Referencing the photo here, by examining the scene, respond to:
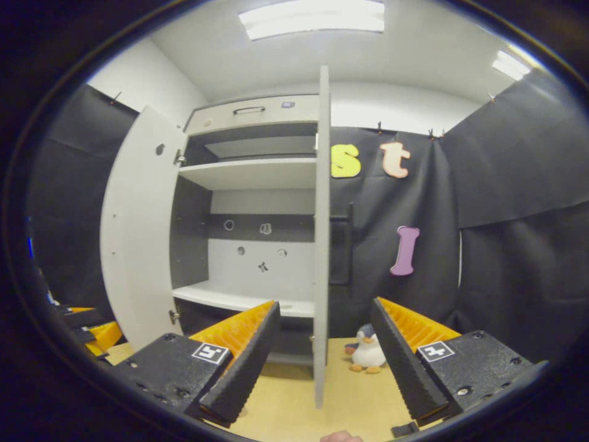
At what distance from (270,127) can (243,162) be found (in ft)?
0.557

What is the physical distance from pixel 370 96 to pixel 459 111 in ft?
2.597

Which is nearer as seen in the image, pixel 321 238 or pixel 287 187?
pixel 321 238

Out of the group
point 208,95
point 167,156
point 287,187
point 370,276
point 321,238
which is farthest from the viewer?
point 208,95

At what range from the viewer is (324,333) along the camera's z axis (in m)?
0.216

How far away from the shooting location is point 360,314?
91.4cm

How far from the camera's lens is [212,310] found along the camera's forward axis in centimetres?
76.9

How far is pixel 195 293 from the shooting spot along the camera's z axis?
0.561 m

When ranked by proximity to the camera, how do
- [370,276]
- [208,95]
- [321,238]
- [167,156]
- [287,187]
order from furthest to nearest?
[208,95] → [370,276] → [287,187] → [167,156] → [321,238]

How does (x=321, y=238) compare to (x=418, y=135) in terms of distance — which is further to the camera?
(x=418, y=135)

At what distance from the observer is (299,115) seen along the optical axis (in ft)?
1.732

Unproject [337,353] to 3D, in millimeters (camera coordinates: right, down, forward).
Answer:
(182, 722, 724)

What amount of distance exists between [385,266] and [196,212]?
930mm

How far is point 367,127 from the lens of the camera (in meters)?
1.055

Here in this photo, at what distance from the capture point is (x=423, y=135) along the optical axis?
96.1 cm

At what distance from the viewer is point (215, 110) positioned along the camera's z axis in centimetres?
56.1

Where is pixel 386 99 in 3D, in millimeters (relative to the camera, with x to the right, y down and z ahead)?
(639, -1045, 1082)

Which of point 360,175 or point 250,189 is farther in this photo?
point 360,175

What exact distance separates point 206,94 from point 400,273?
2664mm

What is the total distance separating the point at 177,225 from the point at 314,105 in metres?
0.628

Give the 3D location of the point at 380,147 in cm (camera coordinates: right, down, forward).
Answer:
(49.7, -50.1, 101.4)

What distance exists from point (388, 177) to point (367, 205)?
22.9cm

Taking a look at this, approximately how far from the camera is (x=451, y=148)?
2.726ft
